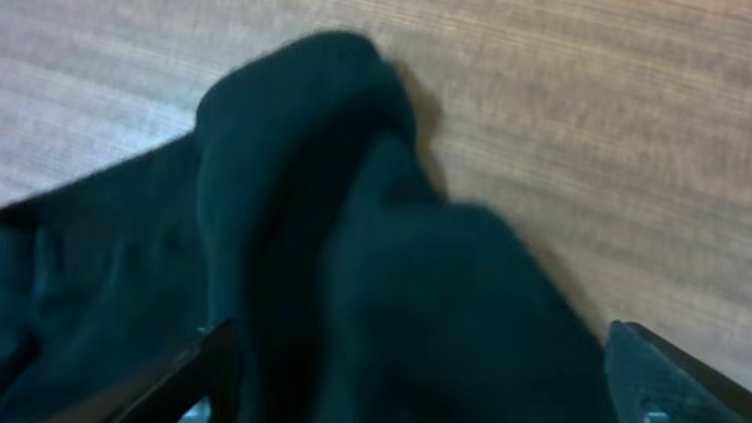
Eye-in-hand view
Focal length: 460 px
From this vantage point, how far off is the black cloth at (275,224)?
13 cm
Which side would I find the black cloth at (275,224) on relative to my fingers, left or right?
left
